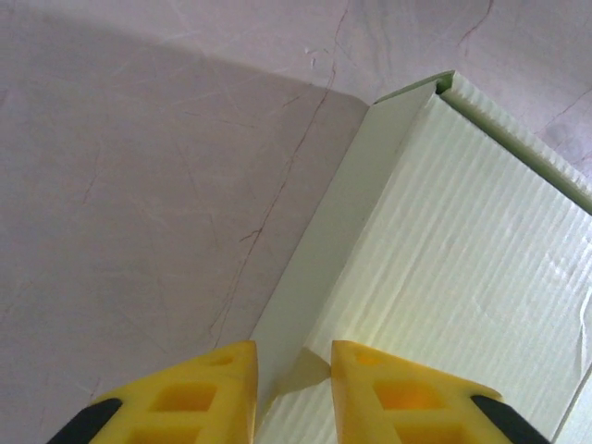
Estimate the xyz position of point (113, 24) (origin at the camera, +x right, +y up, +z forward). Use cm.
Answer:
(-5.1, 5.7, 10.3)

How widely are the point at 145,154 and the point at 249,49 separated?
0.153 feet

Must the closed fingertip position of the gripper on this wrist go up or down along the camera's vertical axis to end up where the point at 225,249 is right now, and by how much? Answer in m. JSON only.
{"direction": "up", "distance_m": 0.026}

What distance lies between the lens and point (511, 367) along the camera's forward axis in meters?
0.110

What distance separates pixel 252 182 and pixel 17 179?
0.067m

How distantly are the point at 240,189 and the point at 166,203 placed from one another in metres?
0.024

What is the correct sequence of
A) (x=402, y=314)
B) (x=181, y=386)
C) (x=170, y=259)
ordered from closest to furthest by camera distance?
(x=181, y=386) → (x=402, y=314) → (x=170, y=259)

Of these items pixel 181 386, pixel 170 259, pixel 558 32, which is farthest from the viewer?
pixel 558 32

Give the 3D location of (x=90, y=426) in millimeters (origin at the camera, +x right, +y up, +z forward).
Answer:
(-31, -32, 56)

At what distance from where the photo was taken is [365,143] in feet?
0.381

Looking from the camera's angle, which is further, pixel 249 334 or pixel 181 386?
pixel 249 334

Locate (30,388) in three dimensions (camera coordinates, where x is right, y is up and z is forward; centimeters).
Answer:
(-7.9, -5.1, 11.0)

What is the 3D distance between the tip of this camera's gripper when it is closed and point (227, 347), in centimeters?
1.9

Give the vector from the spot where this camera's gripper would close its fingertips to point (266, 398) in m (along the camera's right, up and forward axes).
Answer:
(-0.007, -0.010, 0.001)

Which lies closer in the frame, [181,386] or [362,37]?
[181,386]

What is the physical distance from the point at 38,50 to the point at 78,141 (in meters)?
0.026

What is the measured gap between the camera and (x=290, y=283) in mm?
117

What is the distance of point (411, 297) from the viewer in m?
0.097

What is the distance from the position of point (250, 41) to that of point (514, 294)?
11.2 centimetres

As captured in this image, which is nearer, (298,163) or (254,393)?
(254,393)

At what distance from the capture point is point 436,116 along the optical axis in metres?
0.092

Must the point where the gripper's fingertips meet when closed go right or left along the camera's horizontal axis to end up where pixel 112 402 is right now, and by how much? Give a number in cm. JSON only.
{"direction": "left", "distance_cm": 3.2}

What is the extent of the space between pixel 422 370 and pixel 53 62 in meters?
0.122

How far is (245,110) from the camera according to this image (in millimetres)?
117

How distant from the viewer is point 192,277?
0.393 feet

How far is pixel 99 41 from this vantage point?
0.102 metres

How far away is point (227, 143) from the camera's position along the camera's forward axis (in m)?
0.117
